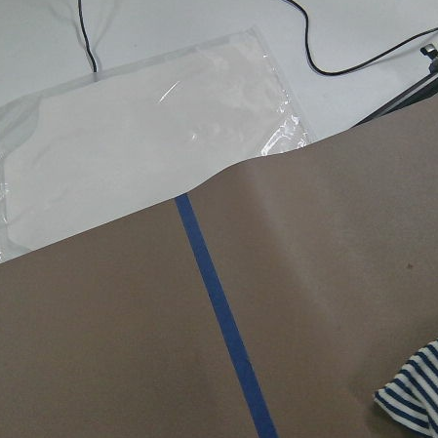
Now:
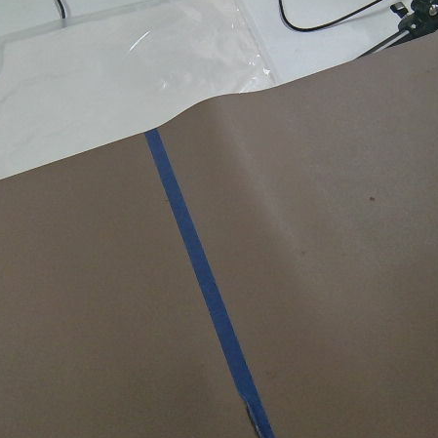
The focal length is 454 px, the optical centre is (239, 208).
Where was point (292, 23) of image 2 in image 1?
[319, 68]
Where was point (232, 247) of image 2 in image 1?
[265, 320]
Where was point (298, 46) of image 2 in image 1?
[327, 91]
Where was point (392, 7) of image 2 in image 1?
[422, 49]
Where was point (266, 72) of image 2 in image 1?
[295, 120]
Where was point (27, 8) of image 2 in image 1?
[61, 63]
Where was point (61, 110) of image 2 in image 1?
[94, 165]
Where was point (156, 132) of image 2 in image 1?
[186, 197]
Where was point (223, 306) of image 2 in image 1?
[258, 386]
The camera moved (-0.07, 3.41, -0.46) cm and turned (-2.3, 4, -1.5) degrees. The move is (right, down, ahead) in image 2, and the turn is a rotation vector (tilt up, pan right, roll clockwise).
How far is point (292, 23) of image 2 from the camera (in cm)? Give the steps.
Match in image 1: (319, 68)
Lens distortion: small
Without the rotation = (319, 68) rotated by (2.3, -4, 1.5) degrees = (291, 51)
Shift in y = 51 - 23 = 28 px
Pixels from centre = 51 - 208 = -157 px
Depth = (focal length × move down - pixels from centre × move ahead) / shift = (454 × 3.41 - (-157) × (-0.46)) / 28 = (1548.14 - 72.22) / 28 = 1475.92 / 28 = 52.7 cm
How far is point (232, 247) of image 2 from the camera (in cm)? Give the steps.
Match in image 1: (265, 320)
Lens distortion: small
Without the rotation = (265, 320) rotated by (2.3, -4, 1.5) degrees = (231, 301)
Shift in y = 301 - 247 = 54 px
Pixels from centre = 301 - 208 = 93 px
Depth = (focal length × move down - pixels from centre × move ahead) / shift = (454 × 3.41 - 93 × (-0.46)) / 54 = (1548.14 - (-42.78)) / 54 = 1590.92 / 54 = 29.5 cm
